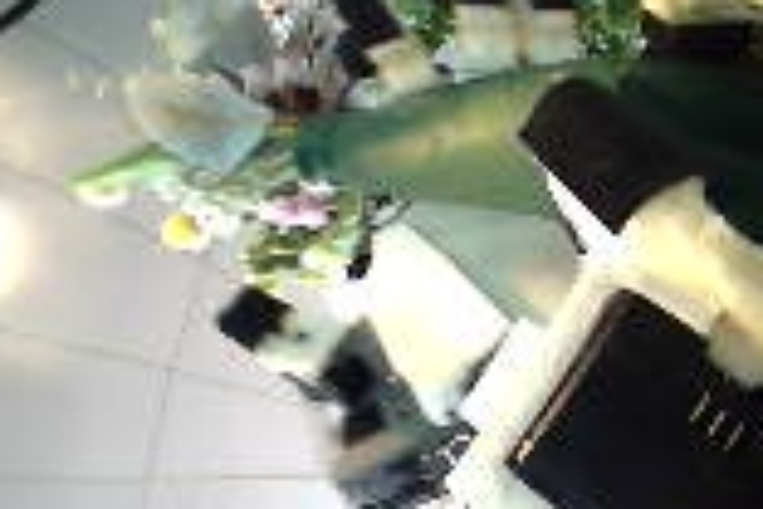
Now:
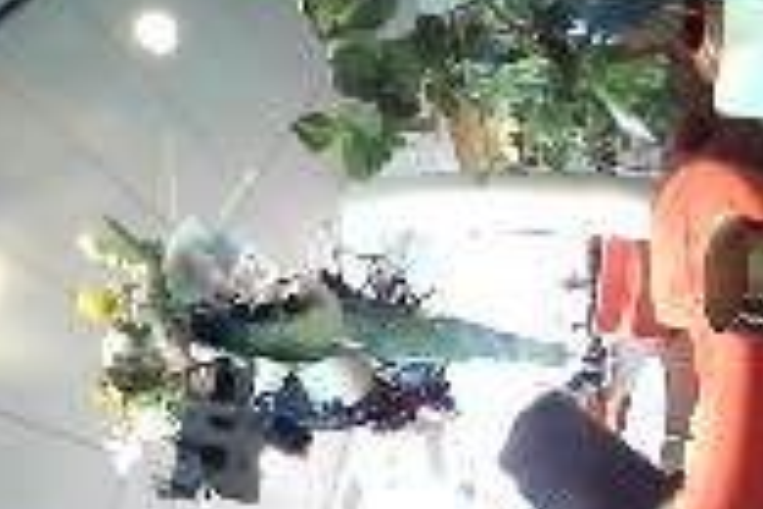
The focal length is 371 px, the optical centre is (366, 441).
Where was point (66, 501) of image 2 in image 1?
[110, 423]
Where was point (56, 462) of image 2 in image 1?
[98, 385]
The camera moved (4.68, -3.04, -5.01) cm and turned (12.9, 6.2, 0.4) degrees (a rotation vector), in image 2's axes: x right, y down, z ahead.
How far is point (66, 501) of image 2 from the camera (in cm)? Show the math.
Match in image 1: (110, 423)
Lens distortion: too large to triangulate
Depth by eye ~ 149.3 cm
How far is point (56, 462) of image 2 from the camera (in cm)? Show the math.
Match in image 1: (98, 385)
Lens distortion: too large to triangulate
Depth by eye ~ 143.6 cm
